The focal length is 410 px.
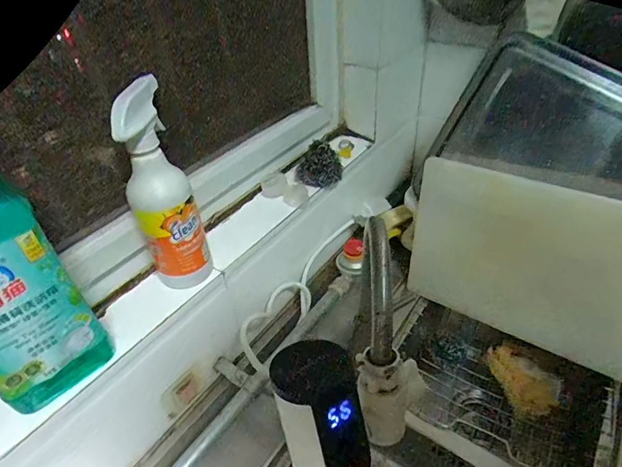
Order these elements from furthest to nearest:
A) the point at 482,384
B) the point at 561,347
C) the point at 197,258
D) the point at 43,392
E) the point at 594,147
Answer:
the point at 482,384
the point at 561,347
the point at 594,147
the point at 197,258
the point at 43,392

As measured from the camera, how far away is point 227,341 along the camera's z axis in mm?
584

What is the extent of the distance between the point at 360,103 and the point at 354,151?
3.85 inches

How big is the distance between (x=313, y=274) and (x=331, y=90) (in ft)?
1.074

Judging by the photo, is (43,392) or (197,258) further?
(197,258)

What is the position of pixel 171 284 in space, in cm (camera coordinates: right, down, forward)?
(-17.1, 6.3, 50.0)

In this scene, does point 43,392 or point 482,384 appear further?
point 482,384

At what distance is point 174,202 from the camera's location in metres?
0.426

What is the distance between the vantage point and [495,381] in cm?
71.5

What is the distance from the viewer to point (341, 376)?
315 millimetres

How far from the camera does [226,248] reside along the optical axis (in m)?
0.656

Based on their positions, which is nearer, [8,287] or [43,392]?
[8,287]

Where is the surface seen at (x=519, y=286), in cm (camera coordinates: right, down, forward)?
(32.1, 8.2, 62.9)

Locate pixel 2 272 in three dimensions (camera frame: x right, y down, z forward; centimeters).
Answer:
(-23.2, 3.0, 30.8)

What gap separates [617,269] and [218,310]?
53.7 centimetres

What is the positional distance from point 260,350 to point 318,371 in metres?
0.340

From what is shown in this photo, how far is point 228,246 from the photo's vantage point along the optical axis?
0.653m

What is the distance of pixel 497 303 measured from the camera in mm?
660

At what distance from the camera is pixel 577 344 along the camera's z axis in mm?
619

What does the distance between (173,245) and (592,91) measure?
51.5 cm

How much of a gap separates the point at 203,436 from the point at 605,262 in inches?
22.06

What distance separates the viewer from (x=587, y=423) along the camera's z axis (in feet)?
2.022

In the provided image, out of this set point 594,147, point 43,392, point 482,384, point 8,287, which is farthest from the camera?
point 482,384
